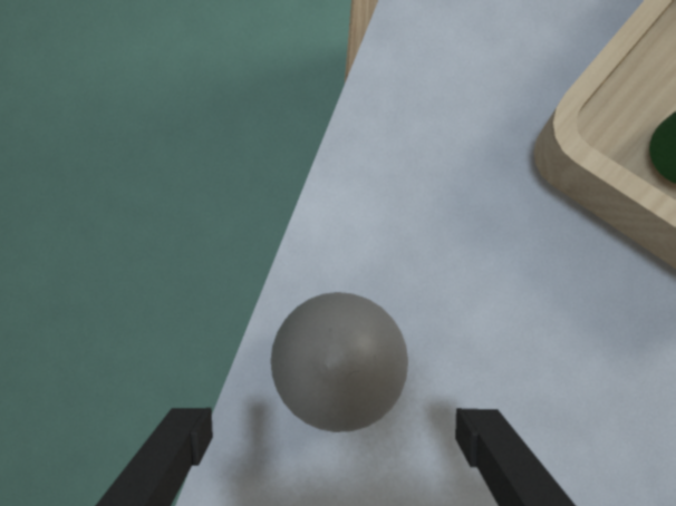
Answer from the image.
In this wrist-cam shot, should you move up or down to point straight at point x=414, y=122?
up

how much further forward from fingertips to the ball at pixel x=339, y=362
3 centimetres

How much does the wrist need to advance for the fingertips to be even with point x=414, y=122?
10 centimetres

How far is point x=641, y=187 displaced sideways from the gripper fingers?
right: 11 centimetres

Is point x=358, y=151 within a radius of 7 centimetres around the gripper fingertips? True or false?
false

